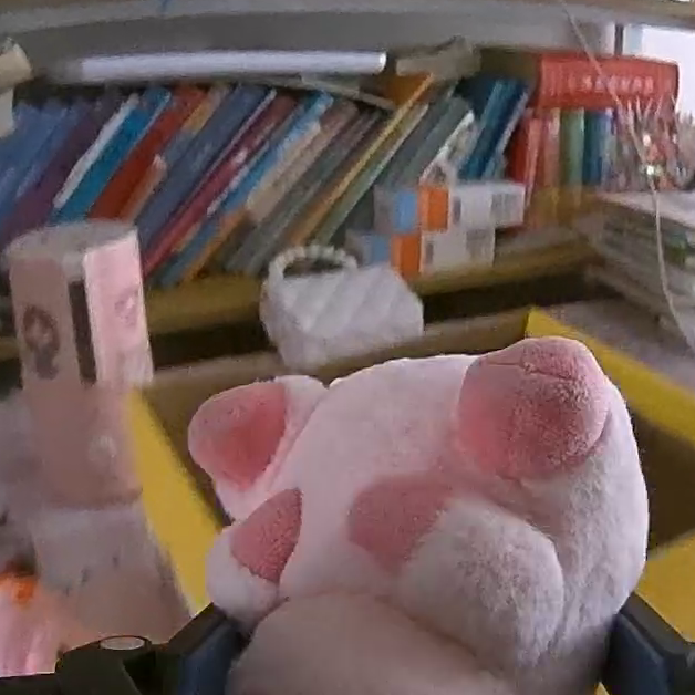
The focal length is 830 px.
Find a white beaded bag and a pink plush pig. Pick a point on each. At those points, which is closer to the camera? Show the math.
White beaded bag: at (339, 305), depth ≈ 69.0 cm
Pink plush pig: at (438, 527), depth ≈ 11.1 cm
Depths: 11.1 < 69.0
Answer: pink plush pig
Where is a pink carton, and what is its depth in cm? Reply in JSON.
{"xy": [84, 361], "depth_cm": 45.5}
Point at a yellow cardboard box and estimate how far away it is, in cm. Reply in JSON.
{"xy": [693, 416], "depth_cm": 38.7}
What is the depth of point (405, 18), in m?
0.864
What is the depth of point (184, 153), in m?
0.710
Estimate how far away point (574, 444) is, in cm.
11.5
